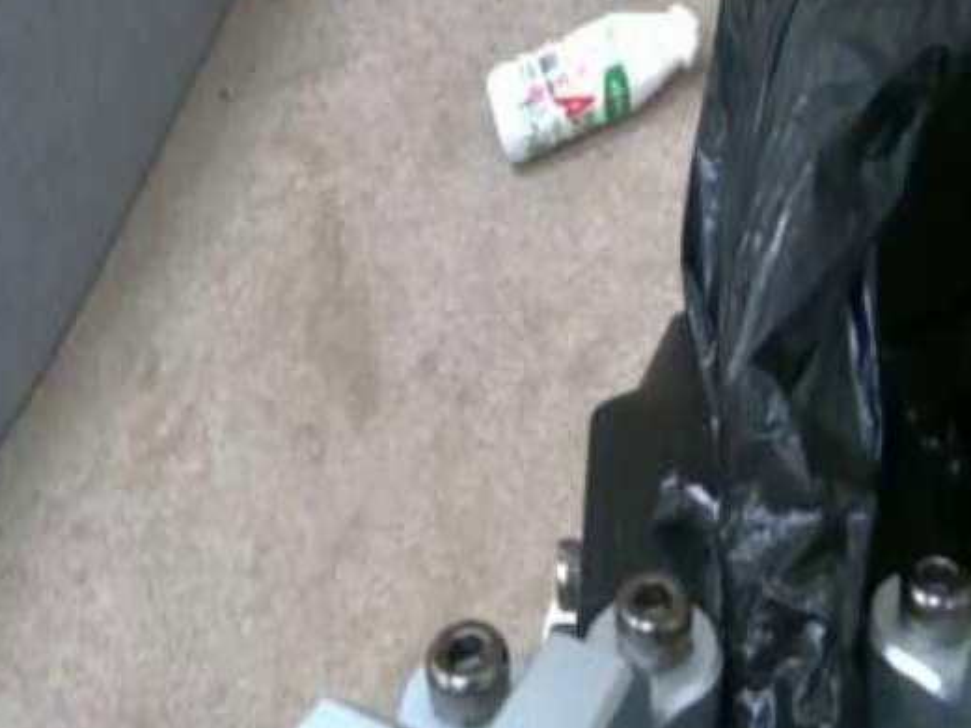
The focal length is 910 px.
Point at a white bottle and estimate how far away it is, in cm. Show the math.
Location: (586, 80)
Opposite edges: (495, 121), (696, 26)
Size in the image = sqrt((696 - 495)**2 + (121 - 26)**2) = 222 px
True size ~ 14.5 cm
Distance from the camera = focal length * true size / size in the image = 910 * 14.5 / 222 = 59.4 cm
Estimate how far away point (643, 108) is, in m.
0.638
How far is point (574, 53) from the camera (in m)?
0.603
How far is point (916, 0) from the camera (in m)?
0.105
